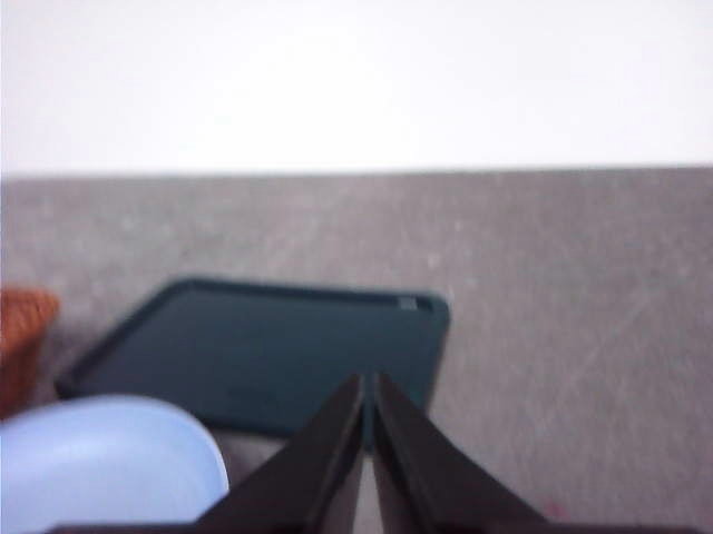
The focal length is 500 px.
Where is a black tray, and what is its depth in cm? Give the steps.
Location: (269, 349)
Edge pixels: (90, 348), (438, 370)
Size in pixels = sqrt((438 - 90)^2 + (370 - 348)^2) = 349 px
Actual size ≈ 26.6 cm
Distance from the camera = focal length * actual size / size in pixels = 500 * 26.6 / 349 = 38.1 cm
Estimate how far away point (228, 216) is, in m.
0.647
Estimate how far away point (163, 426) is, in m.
0.294
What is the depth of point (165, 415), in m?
0.292
